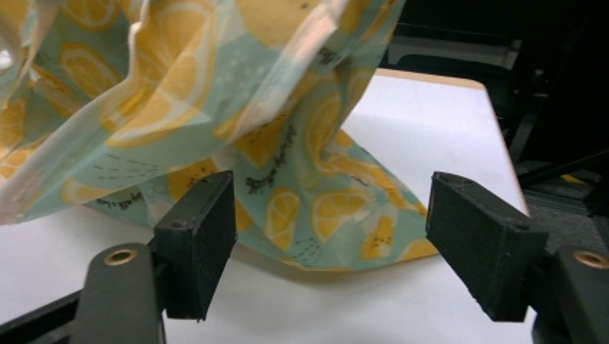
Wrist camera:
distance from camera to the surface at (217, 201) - 8 cm
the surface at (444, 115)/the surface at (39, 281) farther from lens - the surface at (444, 115)
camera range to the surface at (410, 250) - 19 cm
